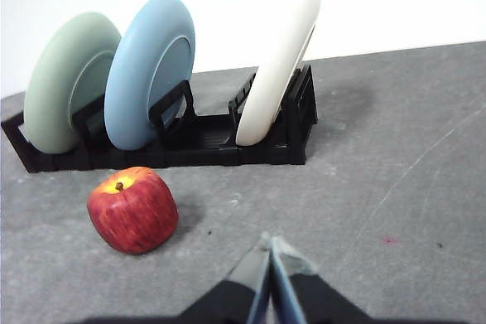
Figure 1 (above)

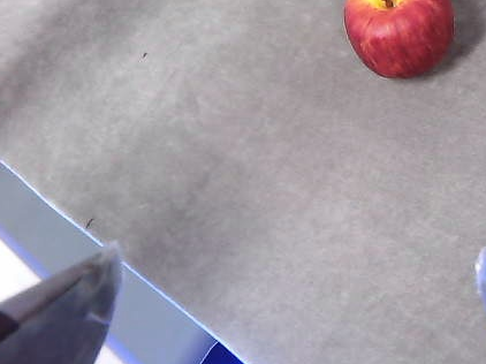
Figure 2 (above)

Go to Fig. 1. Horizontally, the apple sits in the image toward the left.
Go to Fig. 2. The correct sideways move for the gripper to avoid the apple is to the left.
